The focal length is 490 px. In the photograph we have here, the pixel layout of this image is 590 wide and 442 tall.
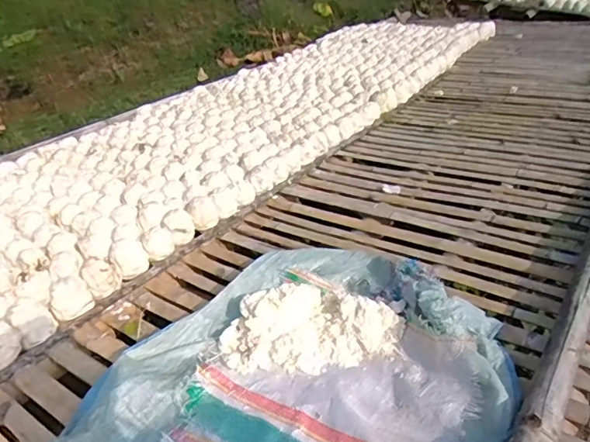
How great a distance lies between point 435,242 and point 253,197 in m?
0.58

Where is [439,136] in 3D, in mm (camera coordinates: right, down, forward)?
(539, -315, 1800)

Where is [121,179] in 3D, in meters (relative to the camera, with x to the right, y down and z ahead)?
(-0.534, -0.129, 1.562)

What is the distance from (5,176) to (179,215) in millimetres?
706

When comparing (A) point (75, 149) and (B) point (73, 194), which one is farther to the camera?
(A) point (75, 149)

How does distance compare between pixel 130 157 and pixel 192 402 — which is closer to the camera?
pixel 192 402

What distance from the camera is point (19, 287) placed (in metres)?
1.13

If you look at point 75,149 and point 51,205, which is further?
point 75,149

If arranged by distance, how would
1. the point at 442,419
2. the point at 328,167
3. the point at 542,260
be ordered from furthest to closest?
1. the point at 328,167
2. the point at 542,260
3. the point at 442,419

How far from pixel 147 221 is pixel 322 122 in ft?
2.60

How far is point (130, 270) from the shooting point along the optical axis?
4.056 feet

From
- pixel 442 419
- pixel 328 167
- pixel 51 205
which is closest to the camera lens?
pixel 442 419

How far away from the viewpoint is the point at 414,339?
91.5 centimetres

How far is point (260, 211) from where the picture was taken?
146.6 centimetres

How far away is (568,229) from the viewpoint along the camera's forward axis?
1183 mm

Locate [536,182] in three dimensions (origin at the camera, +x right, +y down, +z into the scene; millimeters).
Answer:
(702, -112, 1376)

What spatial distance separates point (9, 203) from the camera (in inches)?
58.37

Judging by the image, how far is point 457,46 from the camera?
2.54 m

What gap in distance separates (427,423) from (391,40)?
2.36 m

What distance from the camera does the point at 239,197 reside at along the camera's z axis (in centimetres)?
147.4

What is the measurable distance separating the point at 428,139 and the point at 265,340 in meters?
1.13

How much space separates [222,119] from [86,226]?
79.6 centimetres

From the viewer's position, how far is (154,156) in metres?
1.68
